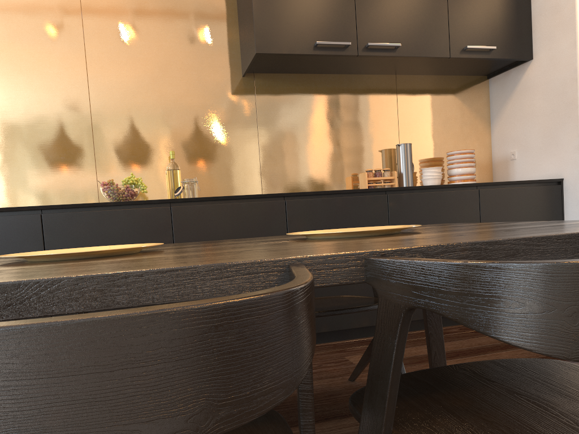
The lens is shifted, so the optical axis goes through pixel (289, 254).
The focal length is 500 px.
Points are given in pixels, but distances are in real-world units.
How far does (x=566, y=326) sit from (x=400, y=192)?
2.57 metres

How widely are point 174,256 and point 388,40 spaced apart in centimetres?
278

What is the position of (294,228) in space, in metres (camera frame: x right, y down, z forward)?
(0.03, -0.15, 2.83)

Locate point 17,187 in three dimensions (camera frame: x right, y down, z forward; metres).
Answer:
(-1.68, -0.41, 3.08)

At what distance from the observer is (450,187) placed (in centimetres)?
310

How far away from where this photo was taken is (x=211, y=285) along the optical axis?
66cm

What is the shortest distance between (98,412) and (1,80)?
3323 mm

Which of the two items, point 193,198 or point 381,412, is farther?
point 193,198

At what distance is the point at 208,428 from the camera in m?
0.40

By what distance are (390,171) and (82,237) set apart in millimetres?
2224

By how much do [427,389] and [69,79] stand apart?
10.1 feet

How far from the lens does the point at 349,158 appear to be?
3.64 meters

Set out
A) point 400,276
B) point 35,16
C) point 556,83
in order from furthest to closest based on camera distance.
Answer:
point 556,83, point 35,16, point 400,276

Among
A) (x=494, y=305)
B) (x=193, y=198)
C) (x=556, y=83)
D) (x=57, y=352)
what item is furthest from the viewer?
(x=556, y=83)

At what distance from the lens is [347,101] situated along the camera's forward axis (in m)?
3.62

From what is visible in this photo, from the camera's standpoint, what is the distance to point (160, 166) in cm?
330

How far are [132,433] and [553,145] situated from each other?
3622mm

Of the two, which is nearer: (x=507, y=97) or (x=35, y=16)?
(x=35, y=16)

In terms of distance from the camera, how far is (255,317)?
0.41m

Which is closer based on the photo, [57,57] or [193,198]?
[193,198]

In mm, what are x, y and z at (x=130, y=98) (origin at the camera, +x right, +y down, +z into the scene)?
(-1024, -1008, 3230)

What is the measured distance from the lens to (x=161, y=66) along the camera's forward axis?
129 inches

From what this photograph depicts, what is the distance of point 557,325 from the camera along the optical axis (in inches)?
20.1
